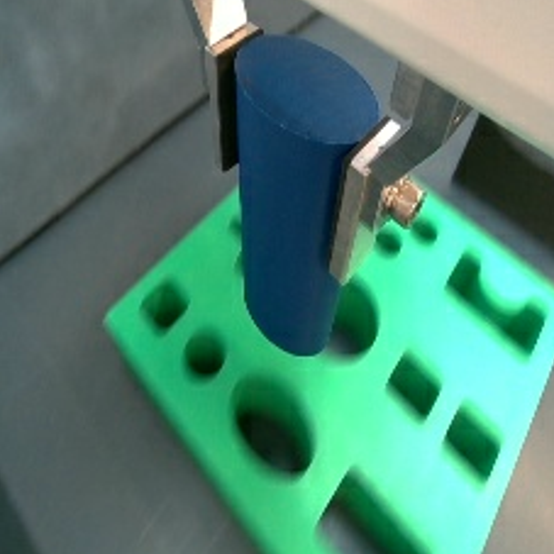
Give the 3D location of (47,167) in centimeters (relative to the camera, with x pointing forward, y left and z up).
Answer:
(33.2, 20.5, 7.4)

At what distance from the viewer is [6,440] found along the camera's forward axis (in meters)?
0.255

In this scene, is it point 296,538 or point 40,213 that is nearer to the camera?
point 296,538

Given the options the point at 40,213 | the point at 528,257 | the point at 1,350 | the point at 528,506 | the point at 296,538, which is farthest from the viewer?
the point at 528,257

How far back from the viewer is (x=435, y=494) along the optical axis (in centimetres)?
21.1

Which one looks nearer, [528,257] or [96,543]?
[96,543]

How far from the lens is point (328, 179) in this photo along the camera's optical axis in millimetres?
126

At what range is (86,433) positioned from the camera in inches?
10.26

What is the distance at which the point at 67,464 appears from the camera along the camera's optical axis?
0.823ft

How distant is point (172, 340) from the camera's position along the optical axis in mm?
242

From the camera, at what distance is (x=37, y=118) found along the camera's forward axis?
32.5 cm

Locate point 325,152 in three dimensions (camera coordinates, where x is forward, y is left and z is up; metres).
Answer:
(0.120, -0.015, 0.029)

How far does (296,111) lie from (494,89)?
0.224 ft

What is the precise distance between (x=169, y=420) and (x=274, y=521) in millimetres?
103

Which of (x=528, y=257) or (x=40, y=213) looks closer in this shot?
(x=40, y=213)

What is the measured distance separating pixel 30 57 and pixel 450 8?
0.368m

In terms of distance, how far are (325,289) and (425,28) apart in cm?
10.1

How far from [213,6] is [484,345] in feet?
0.738

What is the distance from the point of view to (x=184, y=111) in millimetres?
411

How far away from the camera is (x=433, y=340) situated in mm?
253

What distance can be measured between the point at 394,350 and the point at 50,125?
320 mm

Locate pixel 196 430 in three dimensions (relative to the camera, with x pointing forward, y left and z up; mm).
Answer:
(218, 46, -66)

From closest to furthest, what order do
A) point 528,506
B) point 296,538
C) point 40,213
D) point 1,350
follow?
point 296,538 → point 528,506 → point 1,350 → point 40,213
